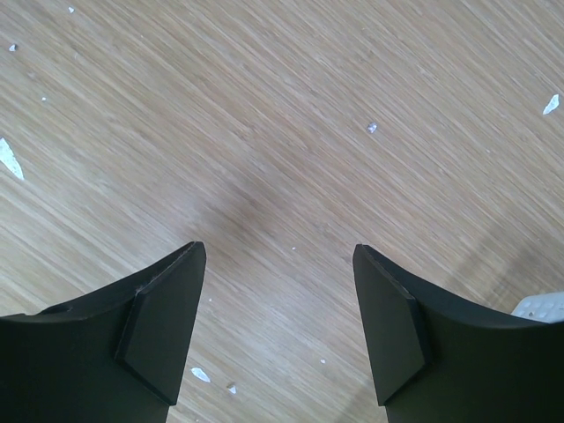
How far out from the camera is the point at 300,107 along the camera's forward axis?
309 mm

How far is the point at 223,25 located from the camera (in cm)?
30.0

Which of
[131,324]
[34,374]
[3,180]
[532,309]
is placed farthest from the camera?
[532,309]

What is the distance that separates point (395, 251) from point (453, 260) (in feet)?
0.20

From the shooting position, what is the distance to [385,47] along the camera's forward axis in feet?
1.07

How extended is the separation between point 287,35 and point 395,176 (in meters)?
0.16

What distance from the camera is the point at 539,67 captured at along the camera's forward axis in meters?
0.36

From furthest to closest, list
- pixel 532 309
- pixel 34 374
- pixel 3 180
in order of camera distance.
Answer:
pixel 532 309 > pixel 3 180 > pixel 34 374

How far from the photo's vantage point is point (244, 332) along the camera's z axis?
290 mm

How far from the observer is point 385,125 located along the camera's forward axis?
0.32m

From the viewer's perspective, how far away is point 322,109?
312 mm

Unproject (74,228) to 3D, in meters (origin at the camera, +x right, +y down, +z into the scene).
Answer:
(-0.165, 0.014, 0.271)

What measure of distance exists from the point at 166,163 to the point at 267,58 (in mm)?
128

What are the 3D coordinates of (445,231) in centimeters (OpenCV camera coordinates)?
(15.5, 1.9, 32.8)

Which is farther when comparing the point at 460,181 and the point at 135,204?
the point at 460,181

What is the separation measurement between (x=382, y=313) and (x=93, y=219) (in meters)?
0.25

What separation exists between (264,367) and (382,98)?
264 mm

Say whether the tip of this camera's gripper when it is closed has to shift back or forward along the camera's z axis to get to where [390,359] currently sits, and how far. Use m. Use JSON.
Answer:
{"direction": "back", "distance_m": 0.048}

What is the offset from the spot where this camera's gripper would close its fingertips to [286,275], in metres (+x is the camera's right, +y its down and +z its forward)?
(0.006, 0.038, 0.150)

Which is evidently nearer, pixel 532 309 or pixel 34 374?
pixel 34 374

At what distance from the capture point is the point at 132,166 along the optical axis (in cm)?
28.1

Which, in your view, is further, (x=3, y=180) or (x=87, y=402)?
(x=3, y=180)

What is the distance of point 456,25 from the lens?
13.47 inches

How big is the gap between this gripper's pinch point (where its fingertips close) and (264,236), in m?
0.15

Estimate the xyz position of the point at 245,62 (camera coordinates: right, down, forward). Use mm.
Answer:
(-33, -131, 302)

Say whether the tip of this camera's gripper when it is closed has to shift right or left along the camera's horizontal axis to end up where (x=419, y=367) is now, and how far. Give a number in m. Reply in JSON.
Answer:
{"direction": "right", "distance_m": 0.034}

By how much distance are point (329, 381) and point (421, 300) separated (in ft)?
0.82
